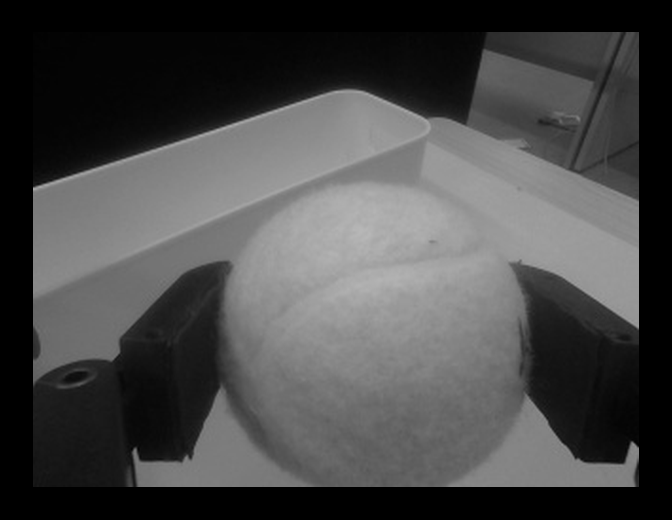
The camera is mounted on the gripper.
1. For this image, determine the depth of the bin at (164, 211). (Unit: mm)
276 mm
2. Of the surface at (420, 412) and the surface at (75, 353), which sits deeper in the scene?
the surface at (75, 353)
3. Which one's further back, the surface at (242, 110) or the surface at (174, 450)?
the surface at (242, 110)
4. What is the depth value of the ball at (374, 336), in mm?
69 mm
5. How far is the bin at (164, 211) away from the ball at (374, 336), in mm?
245 mm
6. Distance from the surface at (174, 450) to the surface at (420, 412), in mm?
42 mm
